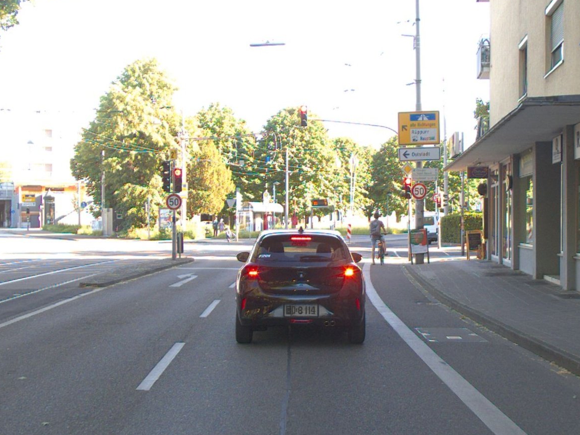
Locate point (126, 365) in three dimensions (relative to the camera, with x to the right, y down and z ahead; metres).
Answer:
(-1.80, 1.55, 9.03)

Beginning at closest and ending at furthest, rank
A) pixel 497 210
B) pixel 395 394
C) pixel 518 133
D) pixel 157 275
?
pixel 395 394
pixel 518 133
pixel 157 275
pixel 497 210

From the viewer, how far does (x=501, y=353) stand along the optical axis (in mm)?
9970

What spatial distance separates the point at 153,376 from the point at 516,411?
3637 mm

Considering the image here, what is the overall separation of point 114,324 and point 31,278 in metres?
10.9

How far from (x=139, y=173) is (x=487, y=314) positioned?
62.6m

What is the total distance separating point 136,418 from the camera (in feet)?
21.4

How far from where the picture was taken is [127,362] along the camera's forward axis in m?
9.12

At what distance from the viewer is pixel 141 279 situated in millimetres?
22153

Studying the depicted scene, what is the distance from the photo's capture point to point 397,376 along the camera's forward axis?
8.39m

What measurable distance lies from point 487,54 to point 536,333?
1903 cm

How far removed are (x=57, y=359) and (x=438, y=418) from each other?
4.68 meters

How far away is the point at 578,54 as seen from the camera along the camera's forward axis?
49.5 ft

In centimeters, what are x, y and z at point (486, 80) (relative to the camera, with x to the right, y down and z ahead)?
(721, -480, 2941)

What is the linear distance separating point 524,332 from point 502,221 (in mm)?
15380

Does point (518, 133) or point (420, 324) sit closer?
point (420, 324)

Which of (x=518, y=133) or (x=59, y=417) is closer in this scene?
(x=59, y=417)

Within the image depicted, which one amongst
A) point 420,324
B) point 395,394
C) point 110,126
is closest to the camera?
point 395,394

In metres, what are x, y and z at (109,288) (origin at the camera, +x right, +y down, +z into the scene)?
(-4.20, 1.59, 19.13)

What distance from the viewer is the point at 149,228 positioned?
227 ft

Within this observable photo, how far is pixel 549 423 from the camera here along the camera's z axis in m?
6.36

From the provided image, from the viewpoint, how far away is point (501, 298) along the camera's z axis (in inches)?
597

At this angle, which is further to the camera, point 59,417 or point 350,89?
point 350,89
